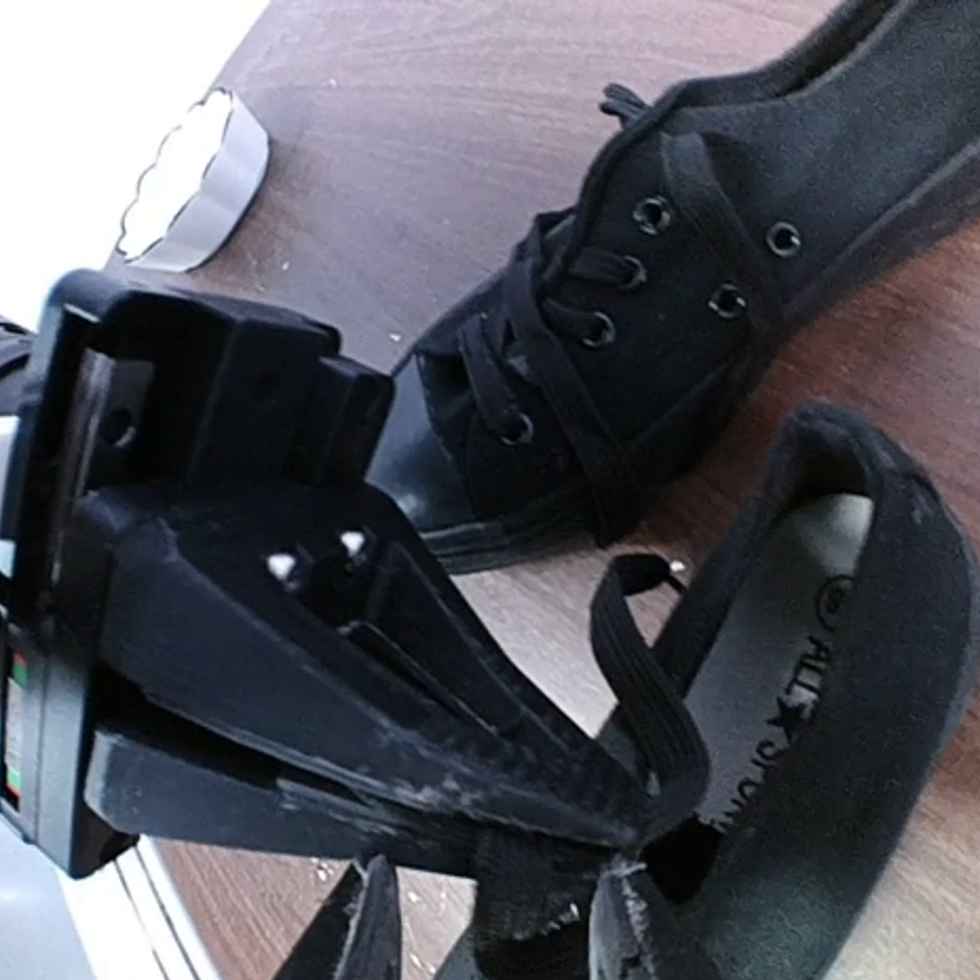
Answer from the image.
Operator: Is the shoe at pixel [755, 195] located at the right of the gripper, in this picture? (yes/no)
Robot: Yes.
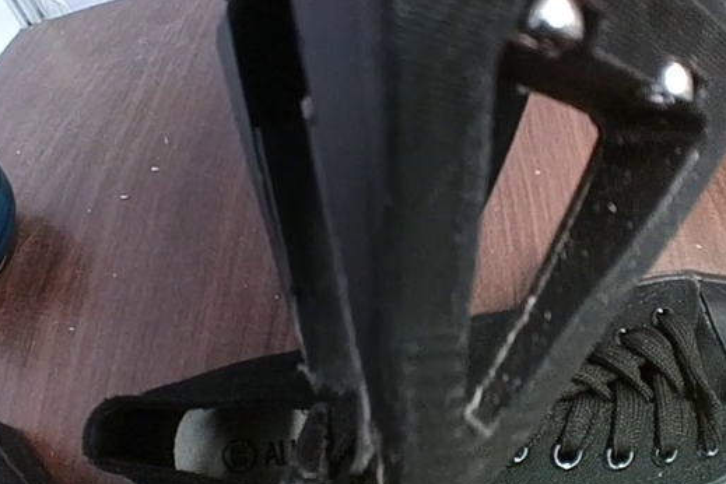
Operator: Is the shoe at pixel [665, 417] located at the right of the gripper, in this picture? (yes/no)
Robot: Yes.
